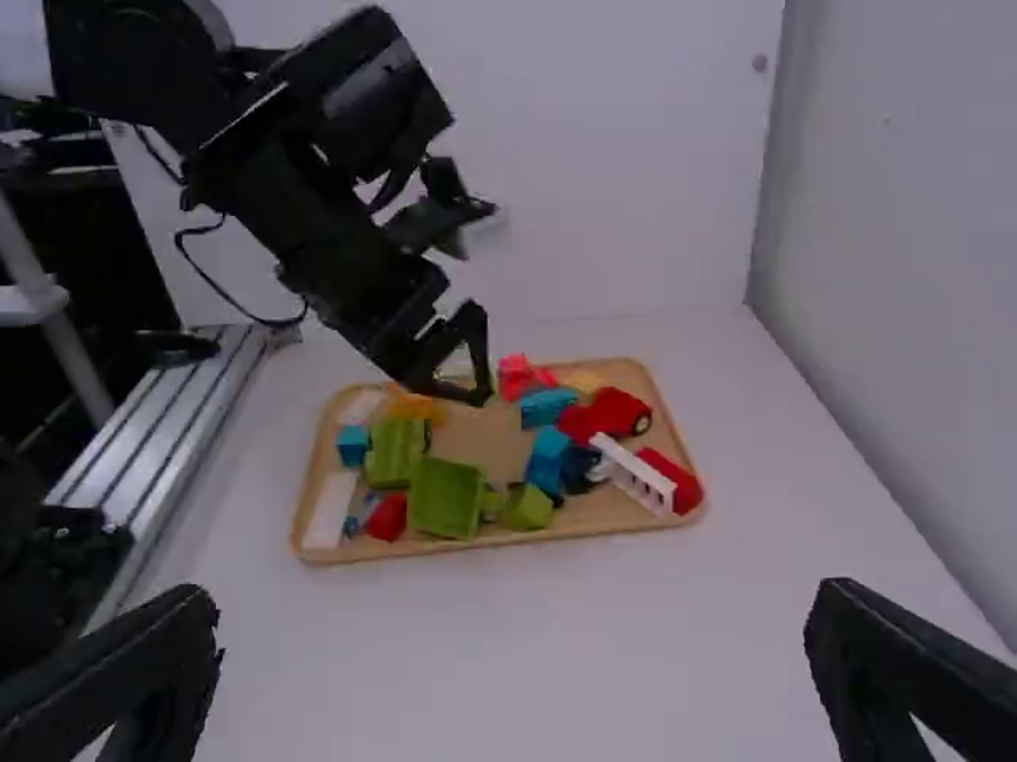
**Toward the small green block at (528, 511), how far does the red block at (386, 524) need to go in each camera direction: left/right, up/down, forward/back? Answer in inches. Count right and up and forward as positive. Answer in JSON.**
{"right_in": 4.9, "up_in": 0.5, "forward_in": -0.3}

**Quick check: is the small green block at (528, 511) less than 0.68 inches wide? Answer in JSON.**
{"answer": false}

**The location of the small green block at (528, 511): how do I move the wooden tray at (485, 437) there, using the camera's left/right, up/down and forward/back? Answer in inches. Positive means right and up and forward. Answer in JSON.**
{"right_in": 1.7, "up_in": -2.2, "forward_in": -5.0}

